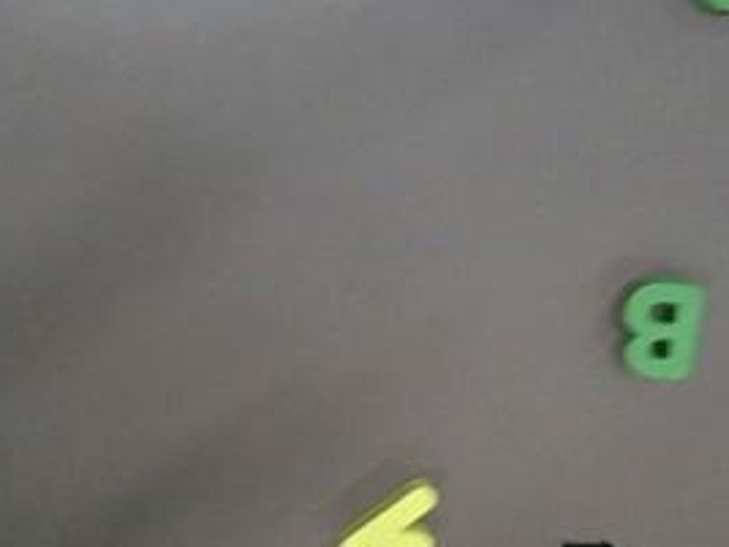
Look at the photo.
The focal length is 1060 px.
The green letter at [665, 308] is approximately 1 inch in width.
The z-distance from the camera to the green letter at [665, 308] is 13 inches.
